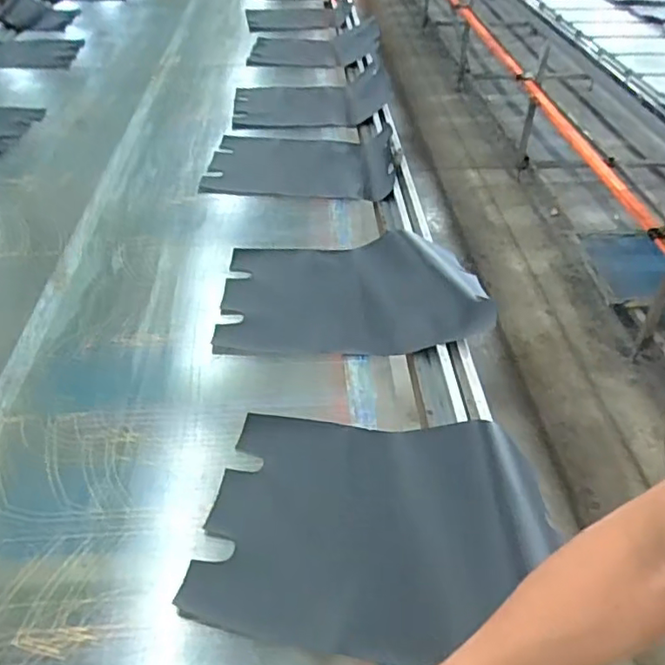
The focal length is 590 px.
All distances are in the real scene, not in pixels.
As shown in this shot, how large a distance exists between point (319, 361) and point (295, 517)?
0.294 m

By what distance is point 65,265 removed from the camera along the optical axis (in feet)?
3.833

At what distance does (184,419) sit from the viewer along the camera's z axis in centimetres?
87.4

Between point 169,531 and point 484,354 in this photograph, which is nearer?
point 169,531

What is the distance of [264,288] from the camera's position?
3.732 feet

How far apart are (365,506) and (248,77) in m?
1.824

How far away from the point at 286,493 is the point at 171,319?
0.432 metres

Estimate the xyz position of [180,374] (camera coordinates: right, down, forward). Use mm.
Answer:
(-244, 68, 945)

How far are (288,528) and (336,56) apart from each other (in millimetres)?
1989

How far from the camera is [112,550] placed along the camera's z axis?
0.727 meters

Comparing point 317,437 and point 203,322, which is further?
point 203,322

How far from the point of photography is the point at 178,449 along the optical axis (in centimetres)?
83.2

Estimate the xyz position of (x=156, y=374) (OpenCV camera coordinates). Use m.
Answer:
(-0.283, 0.068, 0.948)

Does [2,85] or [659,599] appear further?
[2,85]

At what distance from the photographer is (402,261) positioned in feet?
3.675

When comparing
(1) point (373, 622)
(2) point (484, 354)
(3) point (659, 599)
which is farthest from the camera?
(2) point (484, 354)

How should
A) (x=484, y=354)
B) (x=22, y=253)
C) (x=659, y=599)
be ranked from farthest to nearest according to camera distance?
(x=484, y=354), (x=22, y=253), (x=659, y=599)

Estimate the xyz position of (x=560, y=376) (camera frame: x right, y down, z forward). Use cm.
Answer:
(80.6, 15.5, 204.3)

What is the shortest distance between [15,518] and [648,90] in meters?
2.082

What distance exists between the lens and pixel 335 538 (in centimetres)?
74.1

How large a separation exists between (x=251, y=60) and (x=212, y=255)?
1.411 metres

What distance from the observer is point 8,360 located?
3.238ft

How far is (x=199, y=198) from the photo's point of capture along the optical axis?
1.427m
